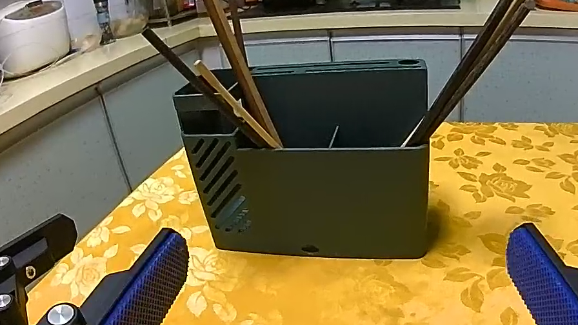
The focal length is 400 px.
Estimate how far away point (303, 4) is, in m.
1.25
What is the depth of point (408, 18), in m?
1.04
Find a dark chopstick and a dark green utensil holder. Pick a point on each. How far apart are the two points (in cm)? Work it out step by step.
Dark chopstick: at (506, 0), depth ~ 24.7 cm
Dark green utensil holder: at (341, 189), depth ~ 32.2 cm
Offset across the image ~ 17.8 cm
Depth offset = 32.2 - 24.7 = 7.5 cm
Total distance = sqrt(offset across the image**2 + depth offset**2) = sqrt(17.8**2 + 7.5**2) = 19.3 cm
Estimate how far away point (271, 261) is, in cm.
35.6
